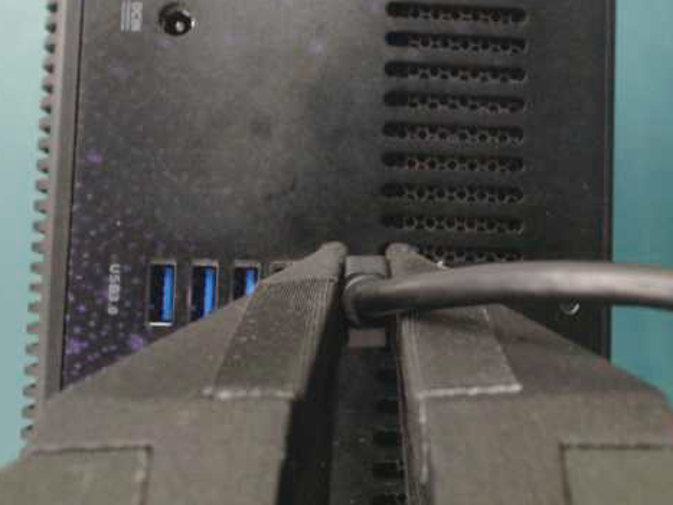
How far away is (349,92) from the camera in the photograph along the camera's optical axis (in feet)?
0.626

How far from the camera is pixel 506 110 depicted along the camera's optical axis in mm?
191

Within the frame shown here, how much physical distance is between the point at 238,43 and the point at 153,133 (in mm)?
25

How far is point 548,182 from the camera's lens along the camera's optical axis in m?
0.189

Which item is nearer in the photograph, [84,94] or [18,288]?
[84,94]

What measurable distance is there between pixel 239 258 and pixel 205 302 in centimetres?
1.2

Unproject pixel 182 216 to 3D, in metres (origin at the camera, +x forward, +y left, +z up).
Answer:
(0.190, 0.031, 0.007)

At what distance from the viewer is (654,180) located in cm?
37.3

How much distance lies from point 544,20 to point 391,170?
44mm

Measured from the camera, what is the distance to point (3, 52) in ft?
1.199

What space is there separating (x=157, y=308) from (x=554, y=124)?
89 millimetres

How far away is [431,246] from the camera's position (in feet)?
0.625

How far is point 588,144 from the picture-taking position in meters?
0.190

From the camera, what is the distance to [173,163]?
0.625ft

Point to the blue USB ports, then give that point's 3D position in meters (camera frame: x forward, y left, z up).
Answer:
(199,289), at (0.192, 0.028, -0.008)

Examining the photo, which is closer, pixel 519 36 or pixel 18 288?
pixel 519 36

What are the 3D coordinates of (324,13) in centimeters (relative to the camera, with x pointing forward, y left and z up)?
(19.2, 0.2, 4.9)
